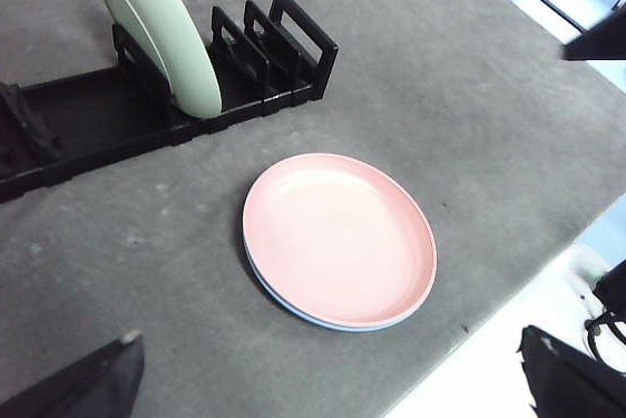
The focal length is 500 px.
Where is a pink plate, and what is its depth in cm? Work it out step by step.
Pixel: (339, 239)
Opposite edges: (246, 197), (430, 289)
Size in the image = sqrt((430 - 246)^2 + (289 - 197)^2) = 206 px
Physical size ≈ 20.1 cm
Depth = focal length * physical size / size in the image = 500 * 20.1 / 206 = 48.8 cm
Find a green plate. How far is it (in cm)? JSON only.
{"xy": [159, 32], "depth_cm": 41.7}
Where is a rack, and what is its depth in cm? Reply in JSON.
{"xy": [70, 122], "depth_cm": 51.6}
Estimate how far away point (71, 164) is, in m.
0.475
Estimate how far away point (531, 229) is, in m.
0.631
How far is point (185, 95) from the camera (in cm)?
47.9
